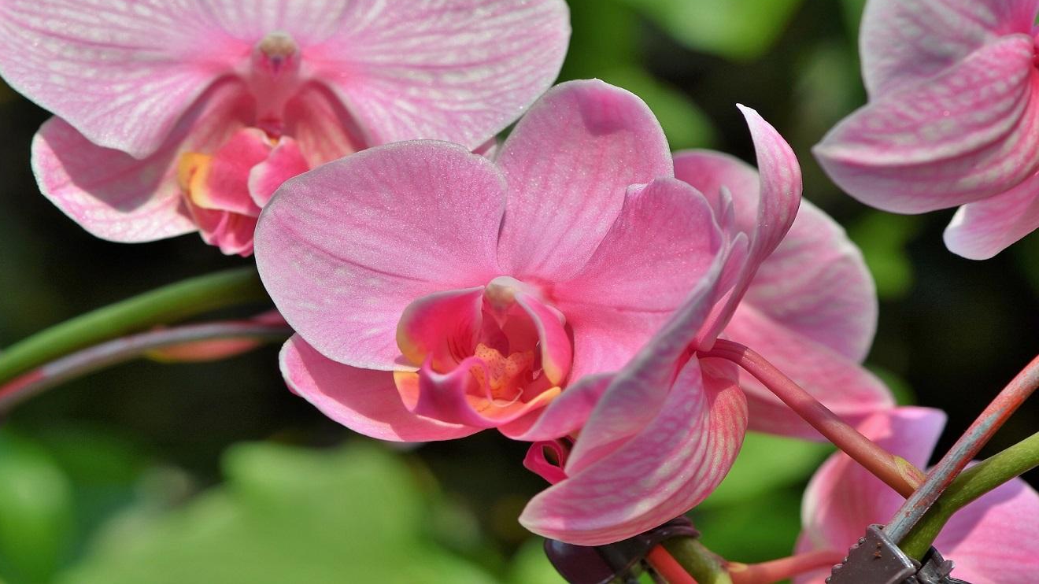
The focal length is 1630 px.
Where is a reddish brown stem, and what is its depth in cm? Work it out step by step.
Pixel: (822, 418)
Edges: (719, 340), (916, 489)
Size in pixels = sqrt((916 - 719)^2 + (489 - 340)^2) = 247 px
True size: about 3.3 cm
Depth = focal length * true size / size in pixels = 1630 * 3.3 / 247 = 21.8 cm
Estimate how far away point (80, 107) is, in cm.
25.5
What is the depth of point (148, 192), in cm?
26.3
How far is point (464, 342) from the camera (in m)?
0.23
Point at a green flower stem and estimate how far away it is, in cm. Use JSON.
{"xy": [42, 353], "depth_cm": 27.8}
